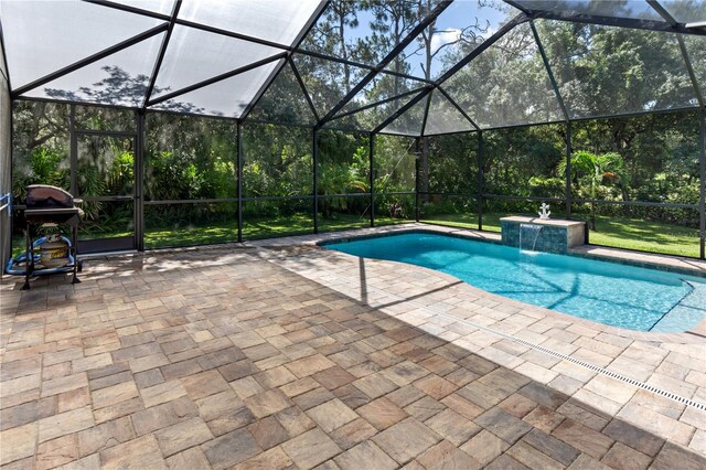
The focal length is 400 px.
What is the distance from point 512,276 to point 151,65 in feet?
23.1

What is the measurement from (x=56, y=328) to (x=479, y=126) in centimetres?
909

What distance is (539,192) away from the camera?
49.7 feet

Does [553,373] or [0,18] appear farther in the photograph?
[0,18]

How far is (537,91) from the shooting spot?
8.00 meters

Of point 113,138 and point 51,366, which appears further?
point 113,138

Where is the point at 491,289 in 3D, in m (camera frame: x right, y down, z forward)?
(2.24, 0.88, 6.49)

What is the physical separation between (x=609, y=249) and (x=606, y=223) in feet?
20.2

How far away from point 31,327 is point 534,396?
4451mm

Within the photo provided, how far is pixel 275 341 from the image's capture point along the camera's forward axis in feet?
11.6

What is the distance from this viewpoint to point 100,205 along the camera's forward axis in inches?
356

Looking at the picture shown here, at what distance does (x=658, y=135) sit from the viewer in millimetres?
12992

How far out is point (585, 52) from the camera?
685cm

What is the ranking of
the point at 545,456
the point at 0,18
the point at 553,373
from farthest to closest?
the point at 0,18
the point at 553,373
the point at 545,456

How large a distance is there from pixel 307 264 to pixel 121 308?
2.92m

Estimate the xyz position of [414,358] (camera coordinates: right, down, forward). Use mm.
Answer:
(488, 979, 3199)

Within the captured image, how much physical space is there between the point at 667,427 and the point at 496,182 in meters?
14.5

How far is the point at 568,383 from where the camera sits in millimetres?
2789

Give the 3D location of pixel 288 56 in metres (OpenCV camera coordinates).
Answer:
(-1.11, -3.06, 6.91)

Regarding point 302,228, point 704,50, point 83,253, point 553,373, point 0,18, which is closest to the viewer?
point 553,373

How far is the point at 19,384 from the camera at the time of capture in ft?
9.16

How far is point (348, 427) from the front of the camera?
231cm

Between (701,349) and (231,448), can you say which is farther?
(701,349)
